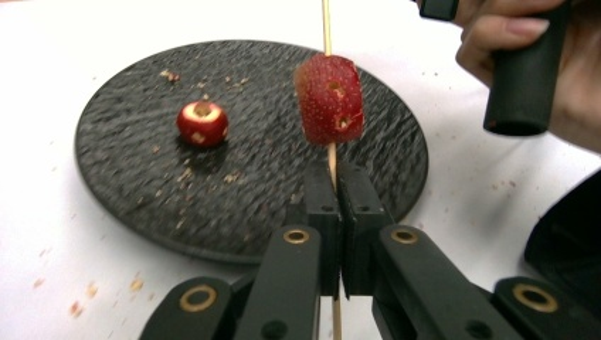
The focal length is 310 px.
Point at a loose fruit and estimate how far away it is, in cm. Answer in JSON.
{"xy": [201, 122], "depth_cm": 17.6}
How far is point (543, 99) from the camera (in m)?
0.122
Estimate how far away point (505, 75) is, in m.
0.129
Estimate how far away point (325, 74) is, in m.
0.081
